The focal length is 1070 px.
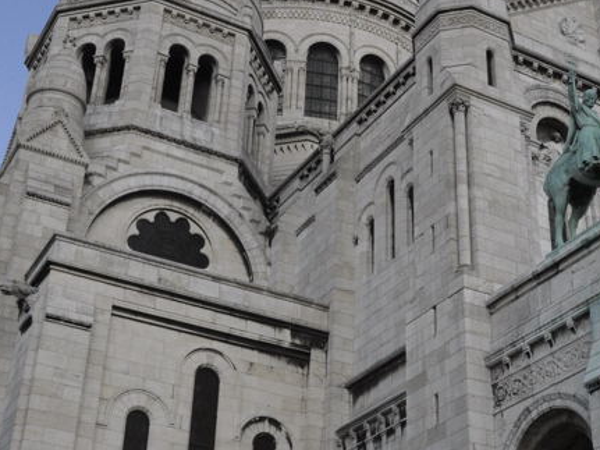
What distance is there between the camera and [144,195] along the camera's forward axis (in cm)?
3085

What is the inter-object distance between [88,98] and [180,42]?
3351mm

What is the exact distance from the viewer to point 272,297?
88.9 feet

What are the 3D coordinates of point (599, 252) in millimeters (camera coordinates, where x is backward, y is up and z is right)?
(-18753, -500, 5326)

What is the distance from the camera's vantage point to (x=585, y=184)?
2064 cm

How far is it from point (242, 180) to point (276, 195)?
1.18 m

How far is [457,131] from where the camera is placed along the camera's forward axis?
78.2 feet

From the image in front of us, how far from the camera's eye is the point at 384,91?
28447 mm

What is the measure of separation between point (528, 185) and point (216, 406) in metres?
8.93

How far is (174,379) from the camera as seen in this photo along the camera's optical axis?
25.3 meters

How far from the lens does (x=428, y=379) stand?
2197cm

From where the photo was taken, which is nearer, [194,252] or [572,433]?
[572,433]

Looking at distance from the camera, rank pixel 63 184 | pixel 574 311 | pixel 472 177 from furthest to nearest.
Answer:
pixel 63 184 > pixel 472 177 > pixel 574 311

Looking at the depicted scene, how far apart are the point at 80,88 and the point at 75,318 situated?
953 cm

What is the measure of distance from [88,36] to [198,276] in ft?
35.7

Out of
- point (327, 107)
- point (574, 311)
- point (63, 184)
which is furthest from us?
point (327, 107)

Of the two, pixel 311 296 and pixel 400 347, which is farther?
pixel 311 296

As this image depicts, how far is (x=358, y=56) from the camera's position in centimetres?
4593

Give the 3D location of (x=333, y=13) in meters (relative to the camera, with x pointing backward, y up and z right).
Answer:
(-46.56, 9.29, 1.46)

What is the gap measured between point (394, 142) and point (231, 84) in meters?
8.80

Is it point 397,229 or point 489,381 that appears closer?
point 489,381

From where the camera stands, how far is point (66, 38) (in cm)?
3372

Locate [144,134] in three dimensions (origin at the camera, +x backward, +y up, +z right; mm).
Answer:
(-31504, 2652, -4525)
